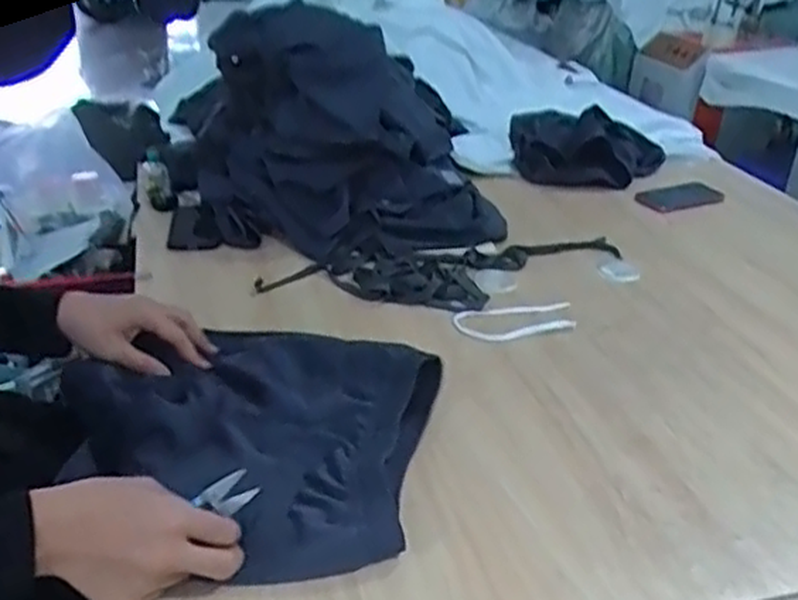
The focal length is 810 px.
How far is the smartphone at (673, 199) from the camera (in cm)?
146.5
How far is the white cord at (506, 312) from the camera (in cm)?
106.2
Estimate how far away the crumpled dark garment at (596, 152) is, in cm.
157.9
